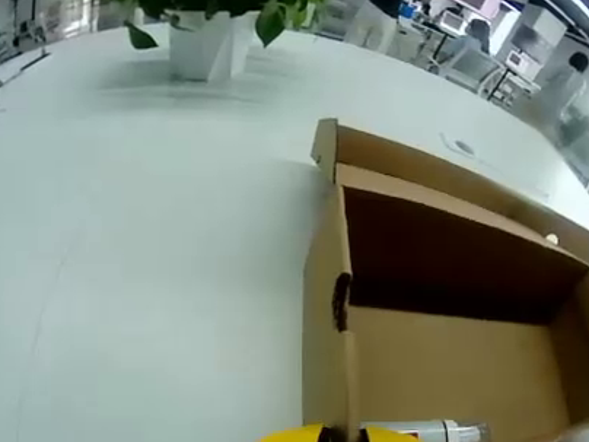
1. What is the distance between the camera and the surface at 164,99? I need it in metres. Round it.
0.41
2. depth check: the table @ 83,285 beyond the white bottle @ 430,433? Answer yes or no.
yes
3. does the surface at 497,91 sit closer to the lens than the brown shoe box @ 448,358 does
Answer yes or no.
no
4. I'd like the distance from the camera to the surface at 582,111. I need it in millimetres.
1980
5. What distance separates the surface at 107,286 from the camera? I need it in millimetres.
201
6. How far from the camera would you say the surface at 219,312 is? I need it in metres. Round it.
0.20
